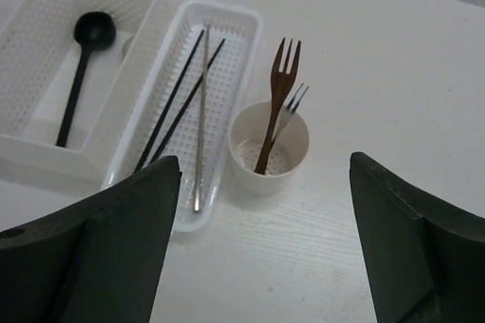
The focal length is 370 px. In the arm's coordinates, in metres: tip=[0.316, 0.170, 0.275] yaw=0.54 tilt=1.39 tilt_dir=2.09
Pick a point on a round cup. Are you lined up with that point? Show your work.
Round cup: pixel (249, 128)
Where the gripper would land if it went straight down: (245, 257)
Offset right in the image: about 0.000 m
Offset up in the image: about 0.120 m
Image right, in the arm's axes = (cos(yaw), sin(yaw)) = (cos(0.54), sin(0.54)) = (0.858, 0.514)
Image up, in the arm's axes = (-sin(yaw), cos(yaw)) = (-0.514, 0.858)
Move = offset right * image right + offset up * image up = 0.000 * (0.858, 0.514) + 0.120 * (-0.514, 0.858) = (-0.062, 0.103) m
Target = tip + move = (0.316, 0.170) + (-0.062, 0.103) = (0.254, 0.273) m
Length of the move = sqrt((-0.062)^2 + 0.103^2) = 0.120 m
Lined up (within 0.02 m)? 0.120 >= 0.02, so no
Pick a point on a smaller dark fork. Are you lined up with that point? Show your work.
Smaller dark fork: pixel (282, 79)
Where the gripper would land if it went straight down: (245, 257)
Offset right in the image: about 0.027 m
Offset up in the image: about 0.141 m
Image right, in the arm's axes = (cos(yaw), sin(yaw)) = (cos(0.54), sin(0.54)) = (0.858, 0.514)
Image up, in the arm's axes = (-sin(yaw), cos(yaw)) = (-0.514, 0.858)
Move = offset right * image right + offset up * image up = 0.027 * (0.858, 0.514) + 0.141 * (-0.514, 0.858) = (-0.049, 0.135) m
Target = tip + move = (0.316, 0.170) + (-0.049, 0.135) = (0.267, 0.305) m
Length of the move = sqrt((-0.049)^2 + 0.135^2) = 0.144 m
Lined up (within 0.02 m)? 0.144 >= 0.02, so no
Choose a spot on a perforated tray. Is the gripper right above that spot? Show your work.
Perforated tray: pixel (232, 23)
Where the gripper would land if it went straight down: (245, 257)
Offset right in the image: about -0.027 m
Offset up in the image: about 0.275 m
Image right, in the arm's axes = (cos(yaw), sin(yaw)) = (cos(0.54), sin(0.54)) = (0.858, 0.514)
Image up, in the arm's axes = (-sin(yaw), cos(yaw)) = (-0.514, 0.858)
Move = offset right * image right + offset up * image up = -0.027 * (0.858, 0.514) + 0.275 * (-0.514, 0.858) = (-0.165, 0.222) m
Target = tip + move = (0.316, 0.170) + (-0.165, 0.222) = (0.151, 0.392) m
Length of the move = sqrt((-0.165)^2 + 0.222^2) = 0.277 m
Lined up (within 0.02 m)? 0.277 >= 0.02, so no
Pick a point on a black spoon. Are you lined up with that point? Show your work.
Black spoon: pixel (94, 32)
Where the gripper would land if it went straight down: (245, 257)
Offset right in the image: about -0.184 m
Offset up in the image: about 0.237 m
Image right, in the arm's axes = (cos(yaw), sin(yaw)) = (cos(0.54), sin(0.54)) = (0.858, 0.514)
Image up, in the arm's axes = (-sin(yaw), cos(yaw)) = (-0.514, 0.858)
Move = offset right * image right + offset up * image up = -0.184 * (0.858, 0.514) + 0.237 * (-0.514, 0.858) = (-0.280, 0.109) m
Target = tip + move = (0.316, 0.170) + (-0.280, 0.109) = (0.036, 0.279) m
Length of the move = sqrt((-0.280)^2 + 0.109^2) = 0.300 m
Lined up (within 0.02 m)? 0.300 >= 0.02, so no
